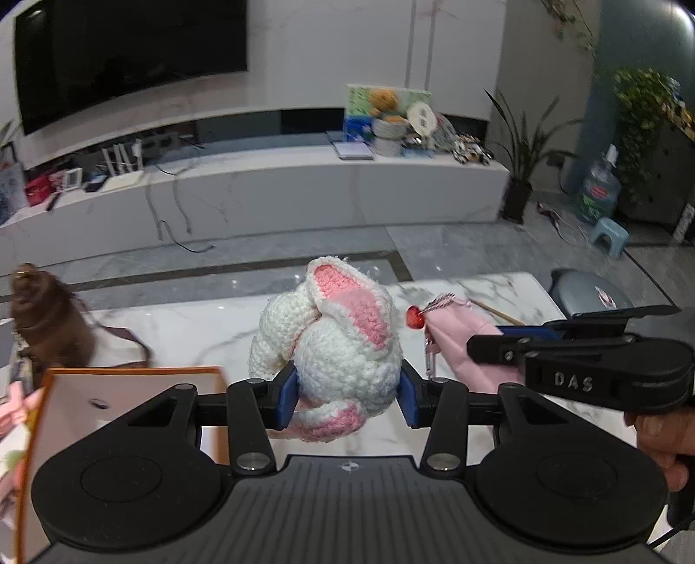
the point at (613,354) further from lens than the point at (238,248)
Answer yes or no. No
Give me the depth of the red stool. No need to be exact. I can't see the red stool here.
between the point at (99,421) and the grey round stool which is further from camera It would be the grey round stool.
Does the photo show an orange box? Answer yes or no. Yes
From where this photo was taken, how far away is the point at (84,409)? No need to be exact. The depth is 27 cm.
